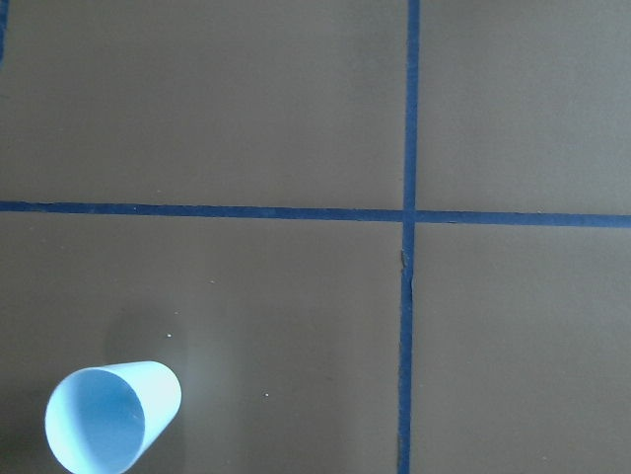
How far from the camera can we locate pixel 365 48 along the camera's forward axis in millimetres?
399

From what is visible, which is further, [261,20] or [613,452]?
[261,20]

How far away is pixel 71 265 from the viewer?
1.373 ft

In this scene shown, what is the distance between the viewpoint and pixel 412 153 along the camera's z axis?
38.7 cm

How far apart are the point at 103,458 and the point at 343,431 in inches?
7.24

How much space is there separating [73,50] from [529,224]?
0.44 meters

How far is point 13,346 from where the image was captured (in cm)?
42.0

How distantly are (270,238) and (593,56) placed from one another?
0.31 meters

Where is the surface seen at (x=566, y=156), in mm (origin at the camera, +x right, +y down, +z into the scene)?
(204, -64, 372)

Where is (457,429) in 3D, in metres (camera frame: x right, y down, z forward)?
(0.113, 0.155, 0.366)

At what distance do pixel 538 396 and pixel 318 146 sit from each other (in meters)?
0.27

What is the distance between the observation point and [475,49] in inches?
15.24

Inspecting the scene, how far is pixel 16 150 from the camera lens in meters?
0.43

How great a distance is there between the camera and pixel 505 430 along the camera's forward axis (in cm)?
36.2

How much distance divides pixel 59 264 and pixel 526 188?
417 mm

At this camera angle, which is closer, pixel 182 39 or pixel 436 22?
pixel 436 22

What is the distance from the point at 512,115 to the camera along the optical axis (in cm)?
37.9

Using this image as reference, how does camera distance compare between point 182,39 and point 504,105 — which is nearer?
point 504,105

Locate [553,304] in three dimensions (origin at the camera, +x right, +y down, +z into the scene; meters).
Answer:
(0.189, 0.055, 0.364)

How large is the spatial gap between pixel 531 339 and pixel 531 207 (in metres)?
0.11

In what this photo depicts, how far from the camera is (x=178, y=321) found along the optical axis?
0.40 m
